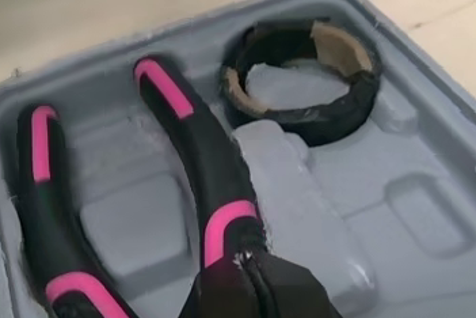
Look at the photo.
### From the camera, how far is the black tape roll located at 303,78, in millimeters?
147 mm

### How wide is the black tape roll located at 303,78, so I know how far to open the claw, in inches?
1.7 in

